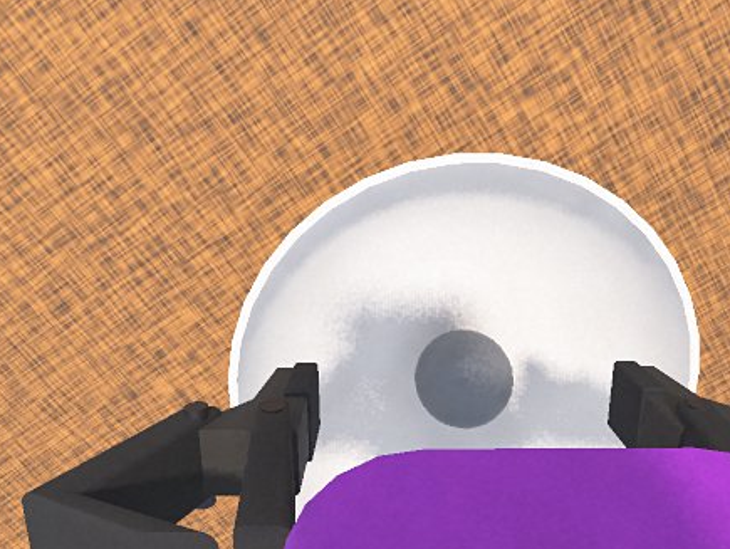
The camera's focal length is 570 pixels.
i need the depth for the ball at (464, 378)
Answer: about 22.8 centimeters
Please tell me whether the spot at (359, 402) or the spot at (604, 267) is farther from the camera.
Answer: the spot at (359, 402)
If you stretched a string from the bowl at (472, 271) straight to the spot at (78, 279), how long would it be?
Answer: about 17.8 centimeters
